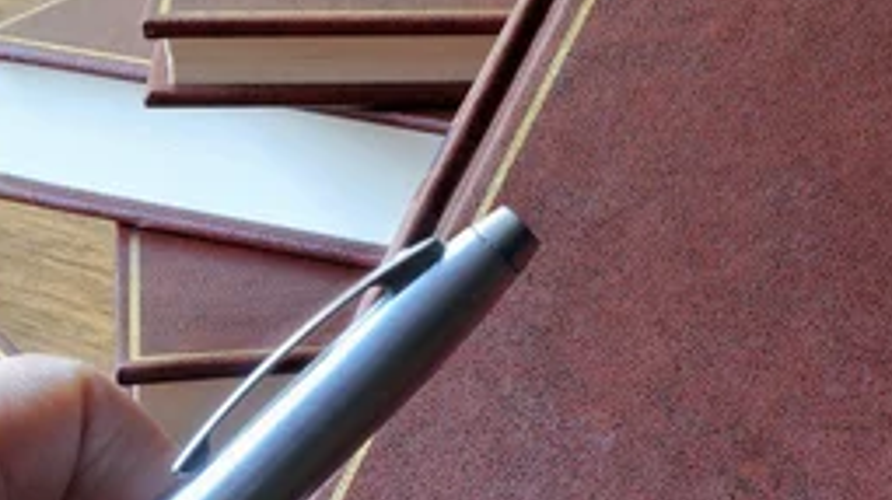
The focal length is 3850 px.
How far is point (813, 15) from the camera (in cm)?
65.0
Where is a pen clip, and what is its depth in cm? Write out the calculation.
Location: (323, 316)
Endpoints: (173, 463), (439, 239)
Size in the image = √((439 - 173)² + (463 - 239)²) = 348 px
Physical size ≈ 5.0 cm
Depth = focal length × physical size / size in the image = 3850 × 5.0 / 348 = 55.3 cm
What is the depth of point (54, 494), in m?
0.56
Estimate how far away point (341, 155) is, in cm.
71.9
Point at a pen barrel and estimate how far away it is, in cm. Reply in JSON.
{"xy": [285, 449], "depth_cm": 53.2}
